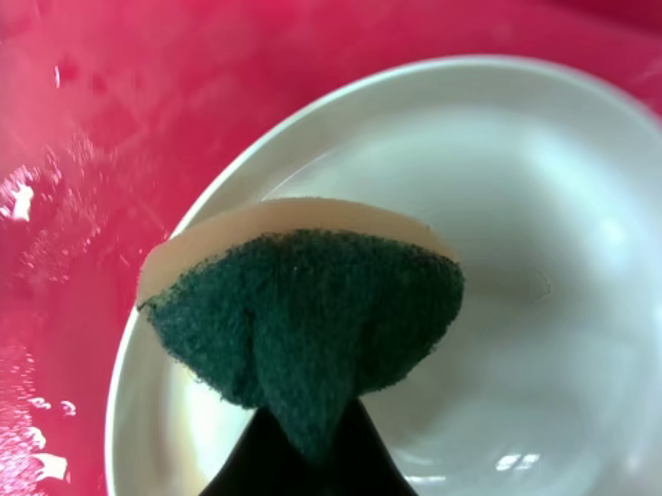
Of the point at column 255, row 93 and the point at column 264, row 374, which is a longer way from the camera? The point at column 255, row 93.
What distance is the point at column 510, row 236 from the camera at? 13.8 cm.
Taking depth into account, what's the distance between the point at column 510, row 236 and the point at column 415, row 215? 3.3 cm.
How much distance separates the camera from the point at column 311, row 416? 7.7 cm.
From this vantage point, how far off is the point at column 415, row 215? 12.9 cm.
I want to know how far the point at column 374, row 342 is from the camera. 8.3 cm.
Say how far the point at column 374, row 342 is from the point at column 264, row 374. 2.1 cm.
